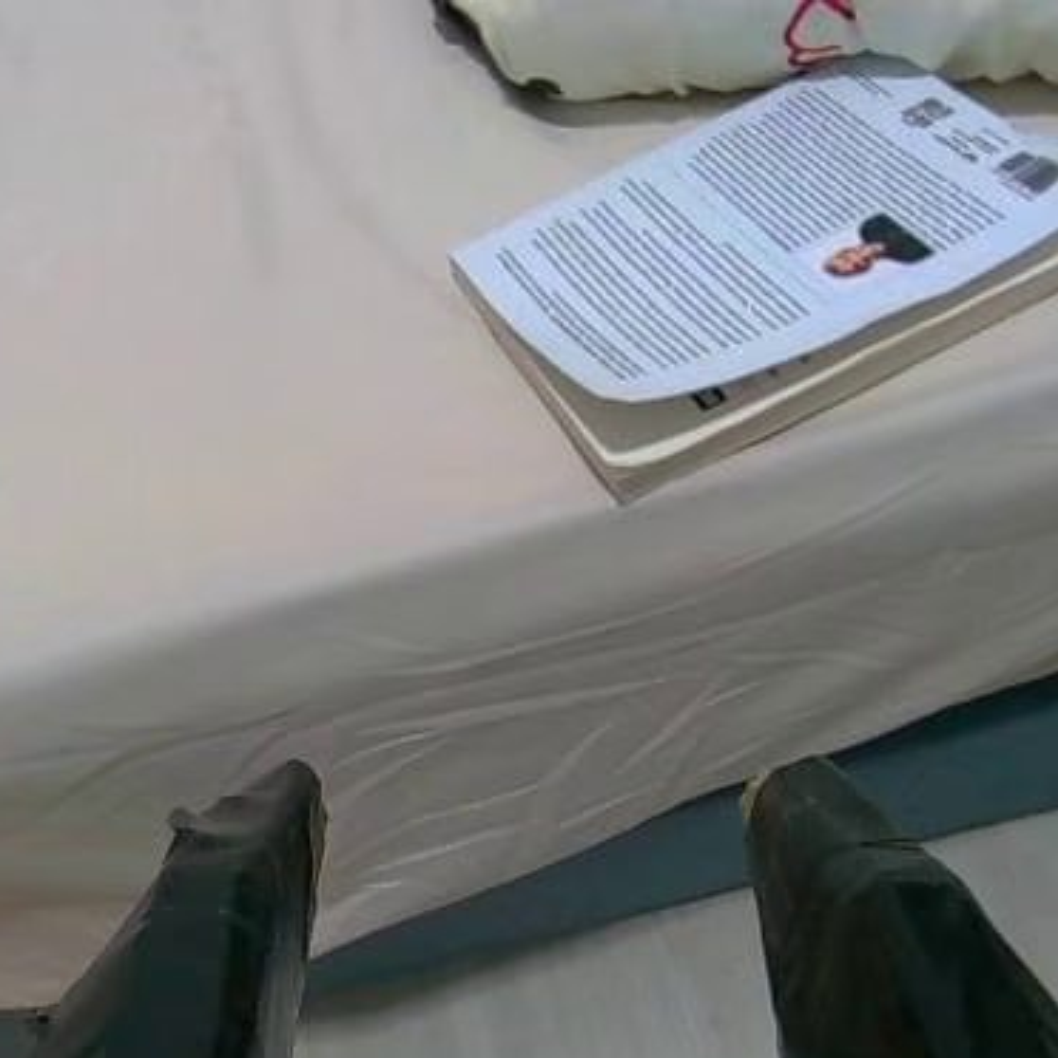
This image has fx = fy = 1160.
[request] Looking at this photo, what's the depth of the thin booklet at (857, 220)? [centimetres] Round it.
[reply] 42
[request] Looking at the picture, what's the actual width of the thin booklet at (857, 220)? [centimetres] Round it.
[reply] 20
